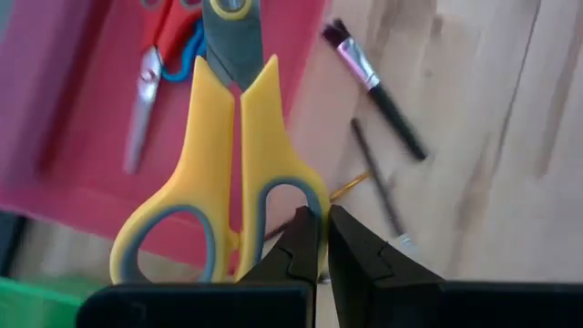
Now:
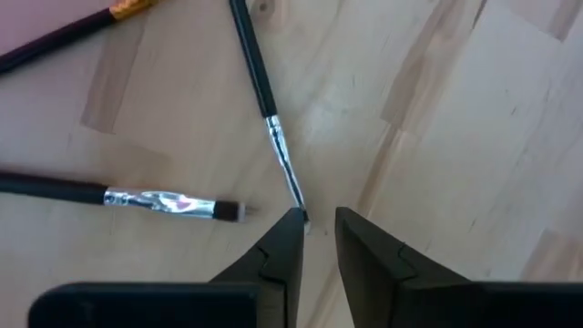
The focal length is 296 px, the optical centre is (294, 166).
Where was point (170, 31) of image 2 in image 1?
[353, 200]
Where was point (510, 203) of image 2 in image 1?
[545, 268]
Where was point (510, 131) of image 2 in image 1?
[532, 226]
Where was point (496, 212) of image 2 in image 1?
[537, 274]
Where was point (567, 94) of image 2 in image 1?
[561, 202]
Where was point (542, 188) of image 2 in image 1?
[564, 257]
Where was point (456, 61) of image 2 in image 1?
[491, 194]
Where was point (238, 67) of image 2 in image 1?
[383, 212]
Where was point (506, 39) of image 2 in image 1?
[516, 180]
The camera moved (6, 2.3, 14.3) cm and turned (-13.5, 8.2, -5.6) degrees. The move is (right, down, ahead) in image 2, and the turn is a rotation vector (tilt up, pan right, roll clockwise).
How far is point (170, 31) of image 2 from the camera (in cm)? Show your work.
Match in image 1: (353, 200)
Lens distortion: small
With the camera's turn undone = (353, 200) rotated by (13.5, -8.2, 5.6) degrees = (310, 133)
Parallax in x = 310 - 170 = 140 px
Pixels from centre = 310 - 294 = 16 px
Depth = (focal length · move right - pixels from centre · move ahead) / parallax = (296 · 6 - 16 · 14.3) / 140 = (1776 - 228.8) / 140 = 1547.2 / 140 = 11.1 cm
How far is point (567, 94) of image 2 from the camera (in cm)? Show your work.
Match in image 1: (561, 202)
Lens distortion: small
With the camera's turn undone = (561, 202) rotated by (13.5, -8.2, 5.6) degrees = (490, 153)
Parallax in x = 490 - 567 = -77 px
Pixels from centre = 490 - 294 = 196 px
Depth = (focal length · move right - pixels from centre · move ahead) / parallax = (296 · 6 - 196 · 14.3) / (-77) = (1776 - 2802.8) / (-77) = -1026.8 / (-77) = 13.3 cm
